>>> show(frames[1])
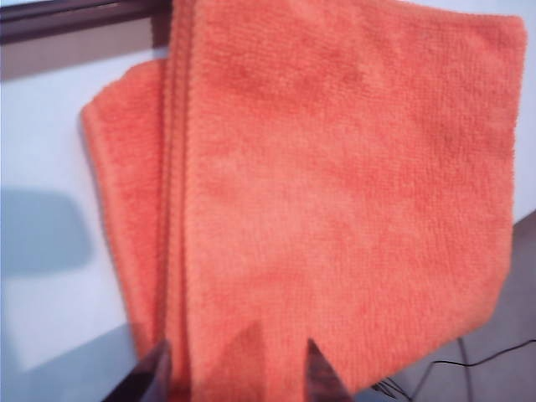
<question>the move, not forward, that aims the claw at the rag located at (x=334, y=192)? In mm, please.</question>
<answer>Right: 32 mm; up: 11 mm.</answer>
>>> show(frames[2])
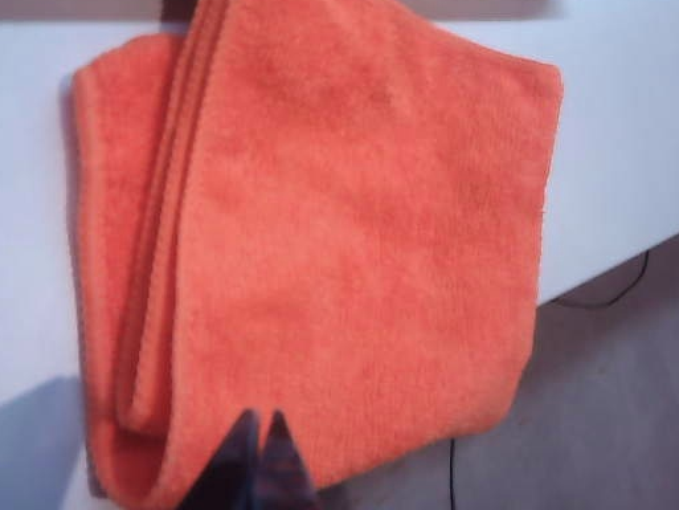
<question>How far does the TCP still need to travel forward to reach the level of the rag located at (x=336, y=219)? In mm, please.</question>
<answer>Approx. 100 mm.</answer>
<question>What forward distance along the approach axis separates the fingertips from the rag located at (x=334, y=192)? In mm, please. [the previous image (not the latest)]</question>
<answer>Approx. 67 mm.</answer>
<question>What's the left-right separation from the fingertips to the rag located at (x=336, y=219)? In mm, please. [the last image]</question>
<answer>Right: 13 mm.</answer>
